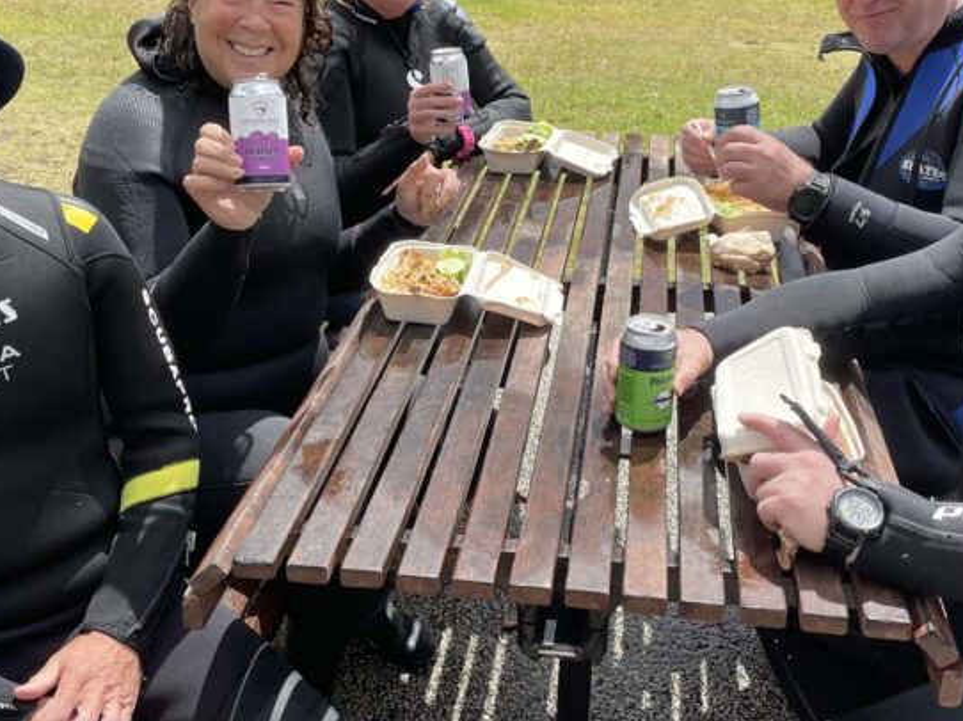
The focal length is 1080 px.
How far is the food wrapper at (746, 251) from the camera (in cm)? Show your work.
Opposite edges: (708, 251), (775, 251)
True size: about 19.3 cm
Size in the image = 775 - 708 = 67 px
Distance from the camera = focal length * true size / size in the image = 1080 * 19.3 / 67 = 311.1 cm
